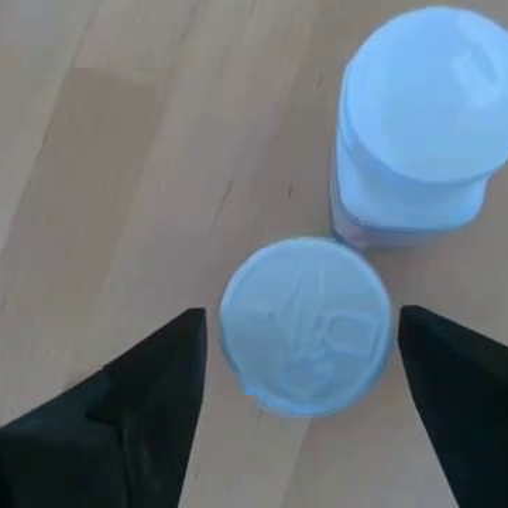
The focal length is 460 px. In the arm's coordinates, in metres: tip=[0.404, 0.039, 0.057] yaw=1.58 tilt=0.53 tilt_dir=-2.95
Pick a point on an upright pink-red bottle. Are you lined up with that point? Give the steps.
Upright pink-red bottle: at (306, 325)
Where the gripper would land: (310, 331)
Offset right in the image ≈ -0.001 m
Offset up in the image ≈ 0.001 m
Image right, in the arm's axes = (cos(yaw), sin(yaw)) = (cos(1.58), sin(1.58)) = (-0.009, 1.000)
Image up, in the arm's axes = (-sin(yaw), cos(yaw)) = (-1.000, -0.009)
Move = offset right × image right + offset up × image up = -0.001 × (-0.009, 1.000) + 0.001 × (-1.000, -0.009) = (-0.001, -0.001) m
Target = tip + move = (0.404, 0.039) + (-0.001, -0.001) = (0.403, 0.038) m
Distance to move = √((-0.001)² + (-0.001)²) = 0.001 m
Lined up (within 0.02 m)? 0.001 < 0.02, so yes
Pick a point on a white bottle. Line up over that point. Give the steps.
White bottle: at (426, 119)
Where the gripper would land: (310, 331)
Offset right in the image ≈ 0.023 m
Offset up in the image ≈ 0.042 m
Image right, in the arm's axes = (cos(yaw), sin(yaw)) = (cos(1.58), sin(1.58)) = (-0.009, 1.000)
Image up, in the arm's axes = (-sin(yaw), cos(yaw)) = (-1.000, -0.009)
Move = offset right × image right + offset up × image up = 0.023 × (-0.009, 1.000) + 0.042 × (-1.000, -0.009) = (-0.042, 0.023) m
Target = tip + move = (0.404, 0.039) + (-0.042, 0.023) = (0.362, 0.062) m
Distance to move = √((-0.042)² + 0.023²) = 0.048 m
Already lined up (within 0.02 m)? 0.048 ≥ 0.02, so no
